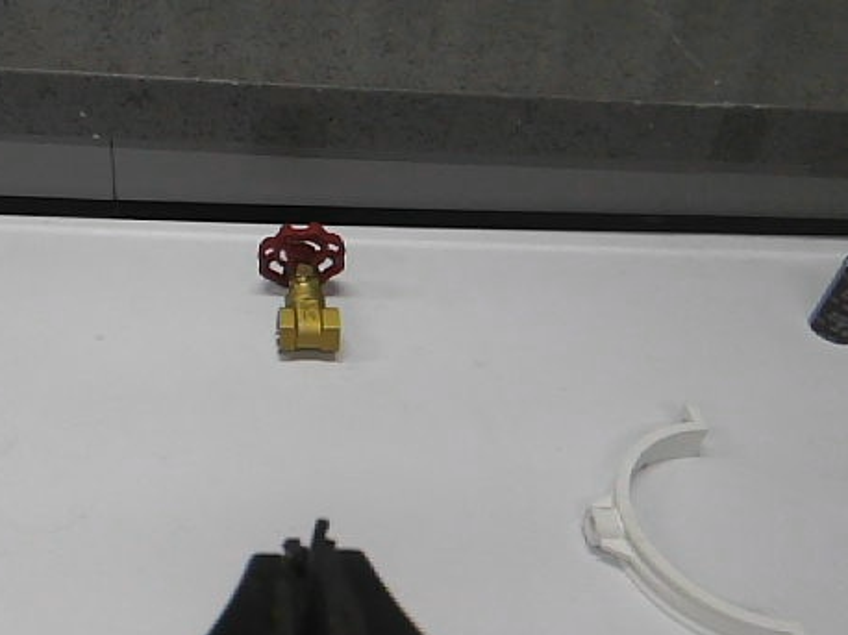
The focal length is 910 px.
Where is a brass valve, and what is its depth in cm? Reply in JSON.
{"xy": [302, 258], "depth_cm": 52.7}
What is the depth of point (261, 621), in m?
0.104
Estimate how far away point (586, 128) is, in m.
0.562
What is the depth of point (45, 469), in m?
0.435
